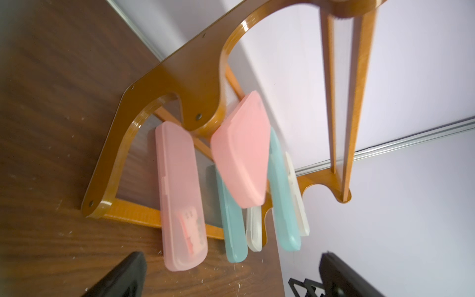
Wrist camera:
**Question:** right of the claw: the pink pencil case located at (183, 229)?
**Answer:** no

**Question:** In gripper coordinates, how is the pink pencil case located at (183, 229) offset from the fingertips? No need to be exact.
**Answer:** left: 0.08 m, down: 0.11 m, forward: 0.12 m

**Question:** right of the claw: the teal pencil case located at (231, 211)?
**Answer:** no

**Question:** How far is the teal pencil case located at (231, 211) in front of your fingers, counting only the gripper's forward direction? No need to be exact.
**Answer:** 0.24 m

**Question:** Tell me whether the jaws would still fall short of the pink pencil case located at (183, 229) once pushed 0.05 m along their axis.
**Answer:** yes

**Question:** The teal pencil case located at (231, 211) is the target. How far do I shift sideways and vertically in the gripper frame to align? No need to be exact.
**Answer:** left: 0.01 m, down: 0.19 m

